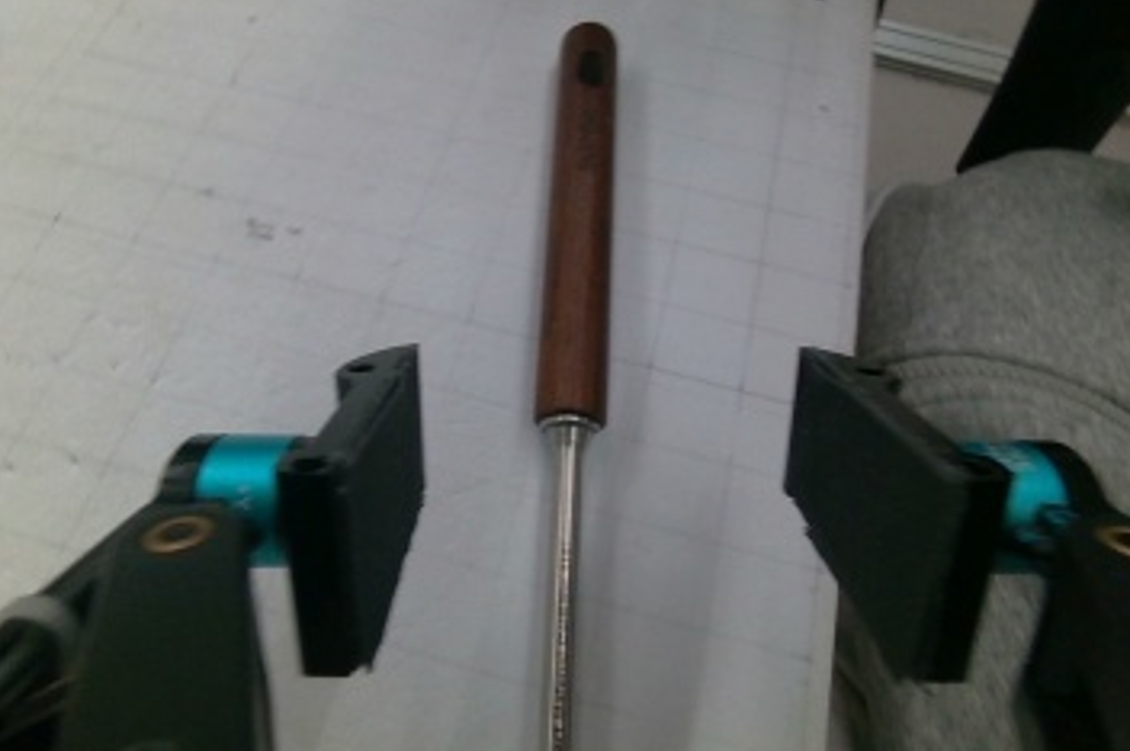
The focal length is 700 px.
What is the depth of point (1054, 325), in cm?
21.5
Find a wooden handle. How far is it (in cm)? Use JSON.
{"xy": [576, 328], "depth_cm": 16.9}
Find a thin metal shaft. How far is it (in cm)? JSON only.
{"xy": [569, 431], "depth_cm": 16.5}
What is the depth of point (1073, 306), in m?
0.22
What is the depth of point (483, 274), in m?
0.19
